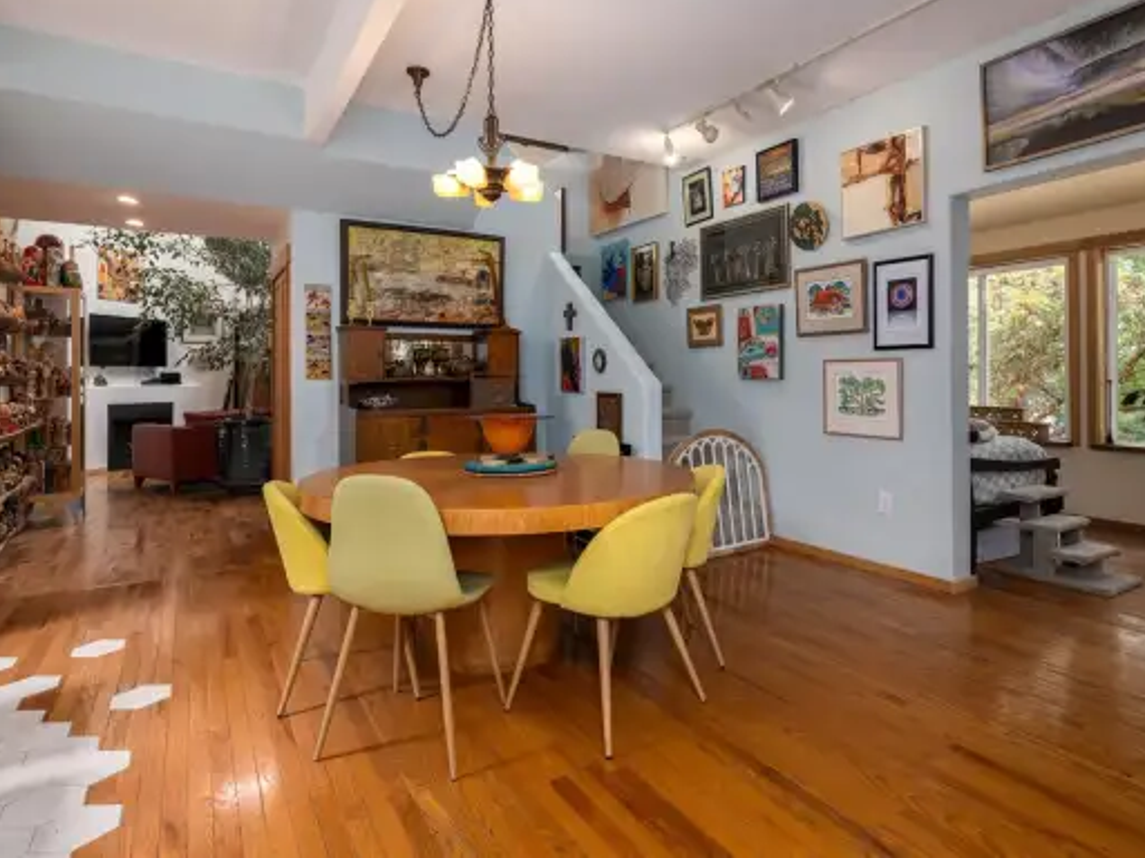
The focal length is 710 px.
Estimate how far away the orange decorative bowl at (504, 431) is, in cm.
304.1
